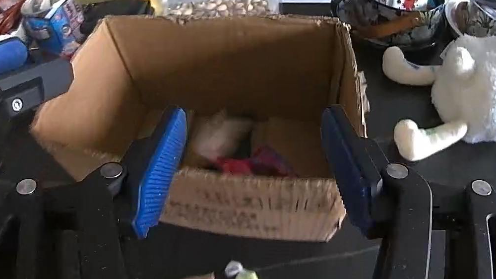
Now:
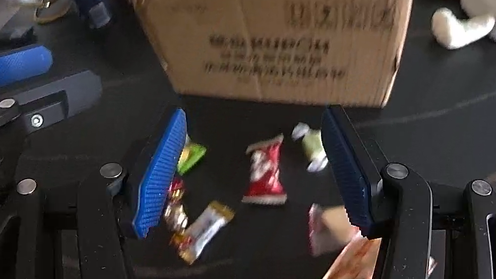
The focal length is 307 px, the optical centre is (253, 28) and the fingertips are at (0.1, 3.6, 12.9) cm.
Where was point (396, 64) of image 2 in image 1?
[338, 224]
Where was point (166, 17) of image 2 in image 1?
[76, 158]
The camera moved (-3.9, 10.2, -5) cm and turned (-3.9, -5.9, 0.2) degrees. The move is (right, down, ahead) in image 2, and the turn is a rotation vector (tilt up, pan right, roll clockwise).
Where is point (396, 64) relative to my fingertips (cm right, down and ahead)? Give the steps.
Match in image 1: (338, 224)
Lens distortion: too large to triangulate
Estimated depth: about 23.9 cm
Right of the camera: about 12.1 cm
Down from the camera: about 3.0 cm
Offset = (right, down, depth) - fingertips = (12.1, 3.0, 23.9) - (0.1, 3.6, 12.9) = (12.0, -0.6, 11.0) cm
Between the fingers? no
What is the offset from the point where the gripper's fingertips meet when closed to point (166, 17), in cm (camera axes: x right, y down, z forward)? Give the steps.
Match in image 1: (76, 158)
Lens distortion: too large to triangulate
Estimated depth: about 25.7 cm
Right of the camera: about -7.5 cm
Down from the camera: about -1.0 cm
Offset = (right, down, depth) - fingertips = (-7.5, -1.0, 25.7) - (0.1, 3.6, 12.9) = (-7.6, -4.6, 12.8) cm
Between the fingers? no
